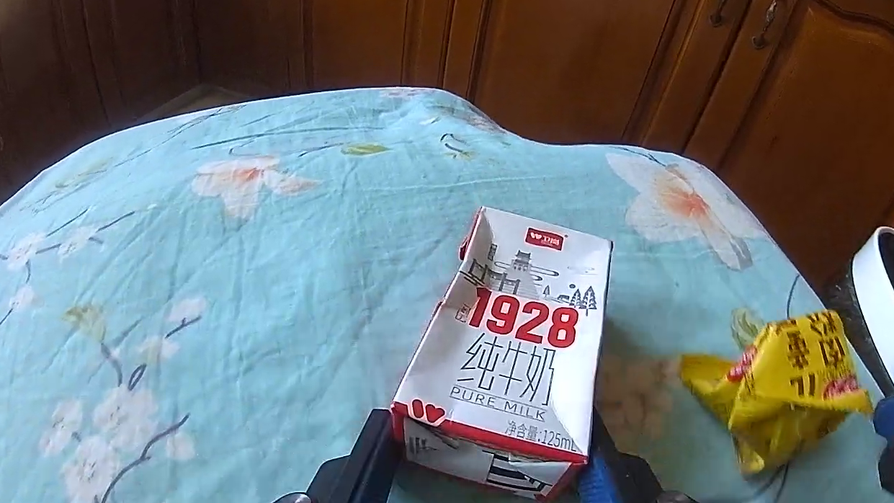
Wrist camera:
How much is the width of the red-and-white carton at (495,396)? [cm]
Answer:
5 centimeters.
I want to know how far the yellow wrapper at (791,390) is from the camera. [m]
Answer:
0.12 meters.
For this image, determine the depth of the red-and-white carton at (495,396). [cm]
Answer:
11 centimeters.
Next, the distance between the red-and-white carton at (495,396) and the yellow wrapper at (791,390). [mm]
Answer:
94 millimeters.
